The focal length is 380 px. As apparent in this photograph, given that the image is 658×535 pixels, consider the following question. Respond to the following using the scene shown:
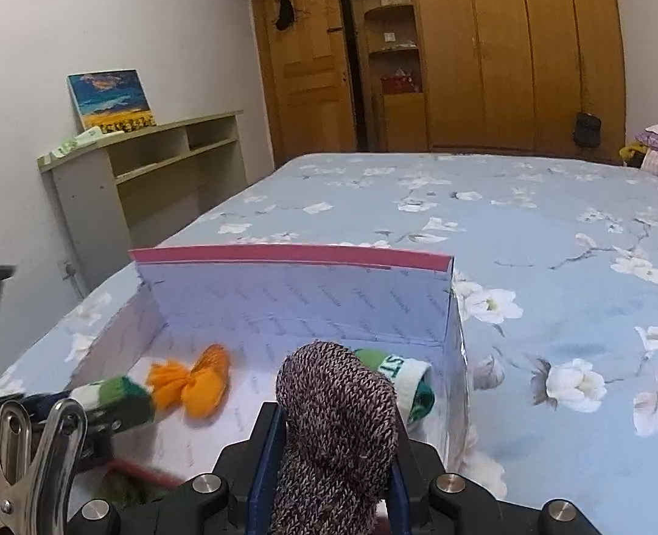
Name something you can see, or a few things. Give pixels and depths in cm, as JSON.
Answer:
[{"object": "blue floral bedsheet", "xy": [605, 274], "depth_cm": 39.4}, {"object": "dark purple knit sock roll", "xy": [335, 456], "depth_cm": 9.8}]

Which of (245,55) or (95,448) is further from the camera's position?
(245,55)

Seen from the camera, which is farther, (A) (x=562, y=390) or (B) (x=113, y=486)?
(A) (x=562, y=390)

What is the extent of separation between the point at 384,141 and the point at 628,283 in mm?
2789

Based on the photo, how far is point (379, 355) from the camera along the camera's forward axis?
0.758 ft

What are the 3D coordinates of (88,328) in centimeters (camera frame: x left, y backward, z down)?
(29.4, -38.5, 6.5)

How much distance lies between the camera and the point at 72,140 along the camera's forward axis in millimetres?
1209

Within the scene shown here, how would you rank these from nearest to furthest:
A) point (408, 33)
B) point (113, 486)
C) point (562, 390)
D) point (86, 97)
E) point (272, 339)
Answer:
point (113, 486)
point (562, 390)
point (272, 339)
point (86, 97)
point (408, 33)

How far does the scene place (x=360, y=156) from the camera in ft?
4.206

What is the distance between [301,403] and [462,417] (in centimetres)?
11.2

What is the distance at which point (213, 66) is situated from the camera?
2418 millimetres

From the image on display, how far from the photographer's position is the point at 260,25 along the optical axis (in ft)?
9.572

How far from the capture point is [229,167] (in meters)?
2.166

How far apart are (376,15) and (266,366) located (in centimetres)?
325.3

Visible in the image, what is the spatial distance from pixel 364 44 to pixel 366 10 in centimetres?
32.6

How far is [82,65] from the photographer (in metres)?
1.298

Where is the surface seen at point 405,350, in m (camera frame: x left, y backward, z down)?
(-0.061, -0.287, 0.065)

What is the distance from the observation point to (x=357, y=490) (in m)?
0.091
